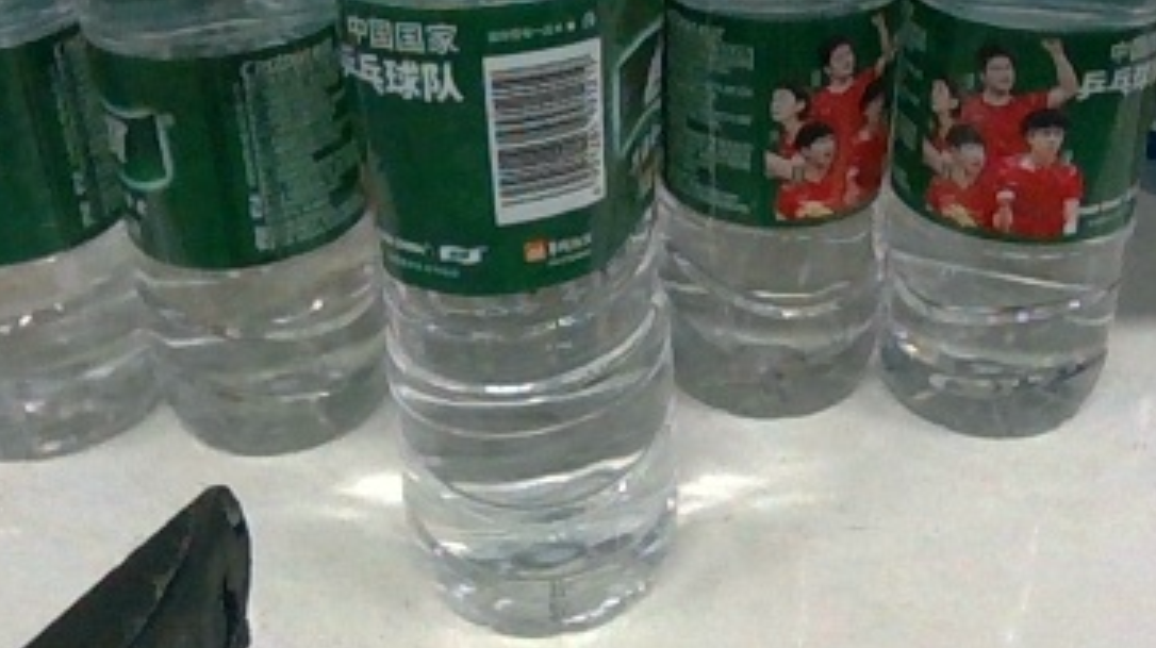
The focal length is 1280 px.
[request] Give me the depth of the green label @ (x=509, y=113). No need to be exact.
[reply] Roughly 21 centimetres
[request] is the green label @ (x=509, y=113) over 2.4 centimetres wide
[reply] Yes
